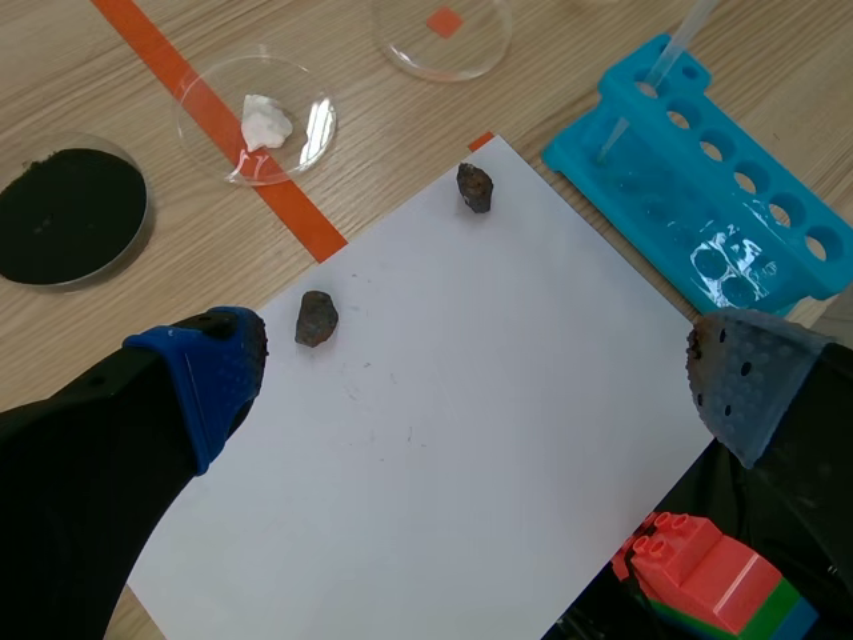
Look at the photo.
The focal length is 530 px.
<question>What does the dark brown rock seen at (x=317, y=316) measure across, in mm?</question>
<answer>Approximately 19 mm.</answer>
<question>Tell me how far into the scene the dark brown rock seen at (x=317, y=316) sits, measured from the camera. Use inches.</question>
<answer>I'd say 10.0 in.</answer>
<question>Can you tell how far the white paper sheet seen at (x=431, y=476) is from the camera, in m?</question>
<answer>Close to 0.257 m.</answer>
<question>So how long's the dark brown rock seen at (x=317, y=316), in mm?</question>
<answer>Approximately 28 mm.</answer>
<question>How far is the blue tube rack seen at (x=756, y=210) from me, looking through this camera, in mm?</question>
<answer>The blue tube rack seen at (x=756, y=210) sits about 236 mm away.</answer>
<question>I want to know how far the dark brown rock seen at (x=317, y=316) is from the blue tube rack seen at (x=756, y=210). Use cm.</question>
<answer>Best guess: 20.9 cm.</answer>
